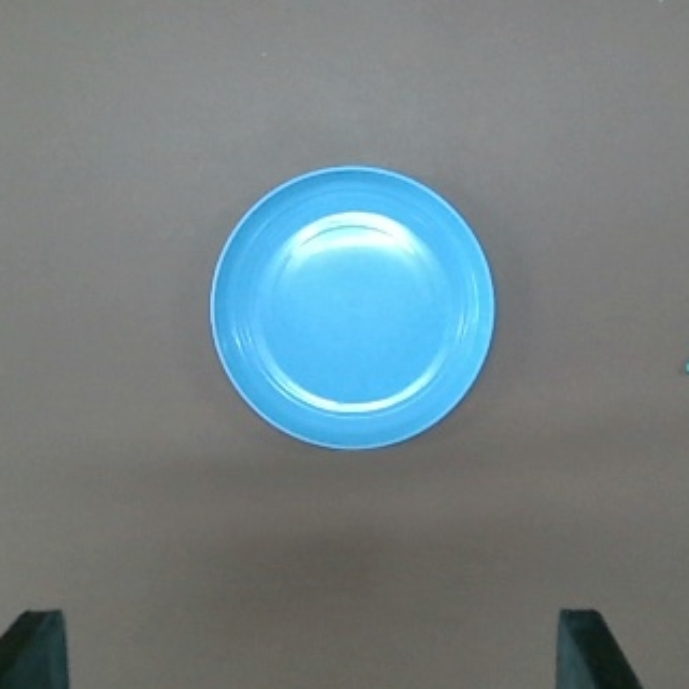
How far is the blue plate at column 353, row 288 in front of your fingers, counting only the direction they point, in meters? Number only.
0.437
